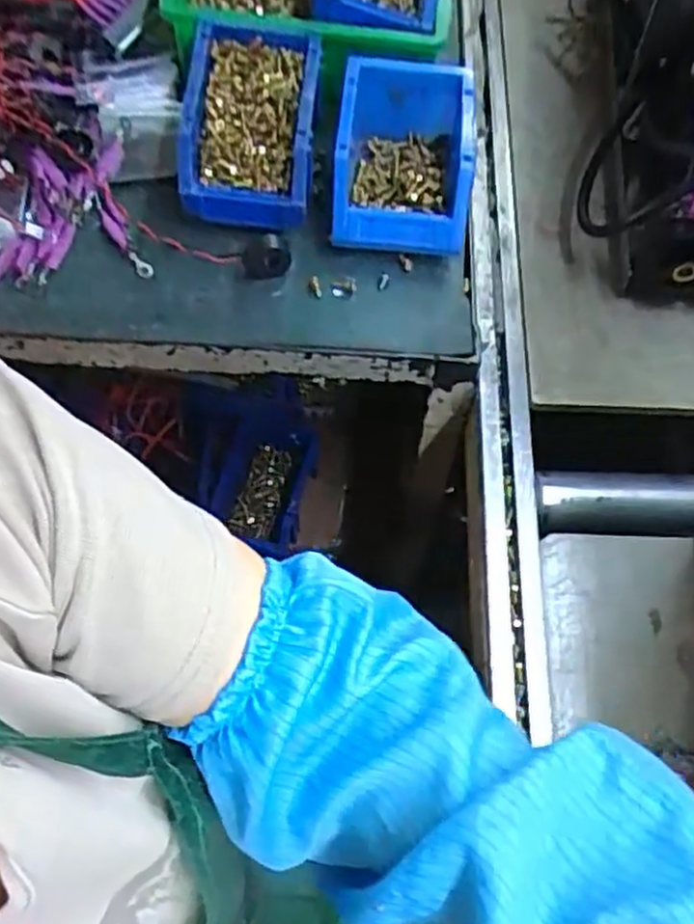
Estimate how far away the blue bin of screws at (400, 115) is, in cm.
62.8
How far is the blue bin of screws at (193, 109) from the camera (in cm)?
62.7
